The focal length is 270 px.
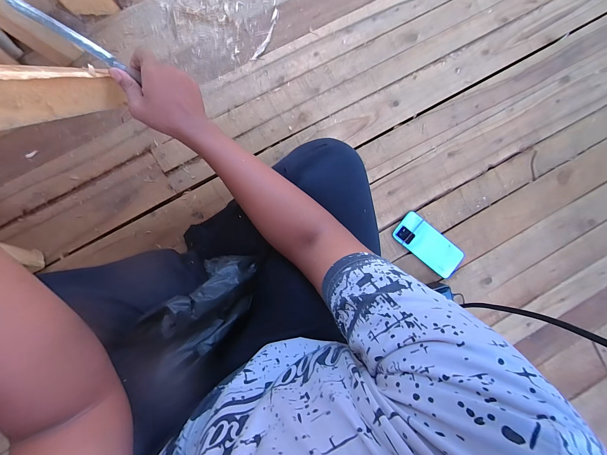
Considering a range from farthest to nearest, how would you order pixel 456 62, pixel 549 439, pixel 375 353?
pixel 456 62, pixel 375 353, pixel 549 439

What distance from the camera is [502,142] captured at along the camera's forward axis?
649 millimetres

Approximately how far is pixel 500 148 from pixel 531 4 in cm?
34.9

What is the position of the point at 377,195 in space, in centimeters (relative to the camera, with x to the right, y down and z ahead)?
(16.7, -7.1, 61.0)

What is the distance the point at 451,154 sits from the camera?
63.3cm

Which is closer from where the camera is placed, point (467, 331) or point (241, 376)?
point (467, 331)

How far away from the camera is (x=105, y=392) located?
11.43 inches

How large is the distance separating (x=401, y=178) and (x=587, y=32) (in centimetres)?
59.9

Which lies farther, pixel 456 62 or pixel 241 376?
pixel 456 62

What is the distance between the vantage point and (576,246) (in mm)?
649

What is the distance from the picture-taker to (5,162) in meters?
0.529

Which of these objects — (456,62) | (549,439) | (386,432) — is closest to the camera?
(549,439)

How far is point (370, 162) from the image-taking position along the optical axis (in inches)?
24.03

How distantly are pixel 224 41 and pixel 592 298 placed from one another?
1041 mm

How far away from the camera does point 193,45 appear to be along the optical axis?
1.858ft

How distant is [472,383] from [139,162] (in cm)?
63.2

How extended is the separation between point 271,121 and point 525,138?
24.17 inches

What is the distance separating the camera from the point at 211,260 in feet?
1.611

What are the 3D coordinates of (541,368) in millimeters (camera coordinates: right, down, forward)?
(608, 361, 693)

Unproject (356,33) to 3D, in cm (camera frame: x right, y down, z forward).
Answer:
(11.7, -42.7, 59.9)

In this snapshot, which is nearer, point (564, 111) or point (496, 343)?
point (496, 343)

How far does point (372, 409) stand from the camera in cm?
20.7

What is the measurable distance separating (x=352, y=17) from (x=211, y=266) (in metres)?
0.603
